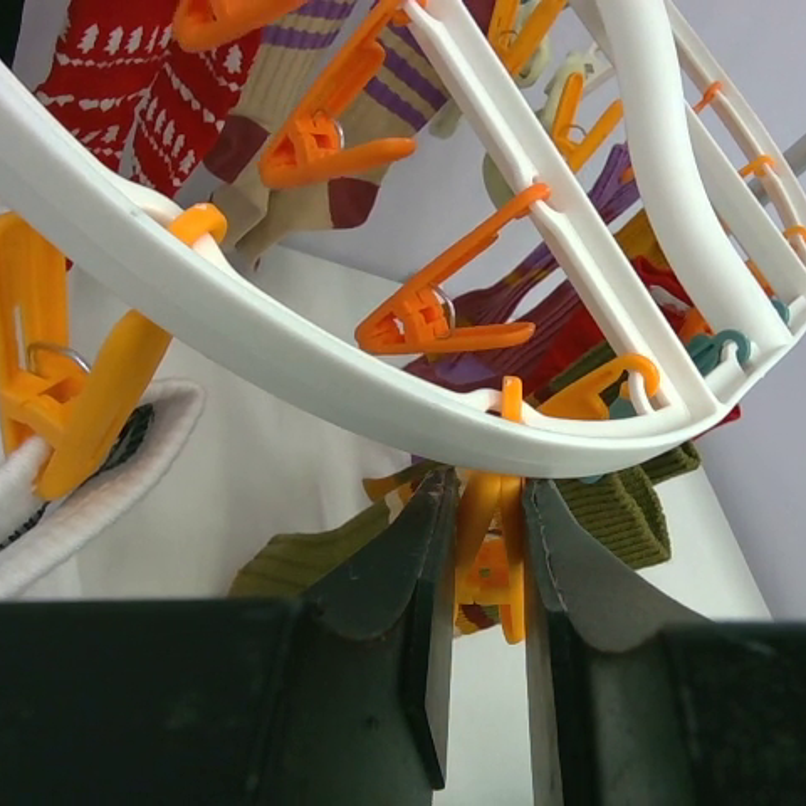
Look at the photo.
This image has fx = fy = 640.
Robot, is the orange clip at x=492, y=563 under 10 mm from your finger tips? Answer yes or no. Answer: no
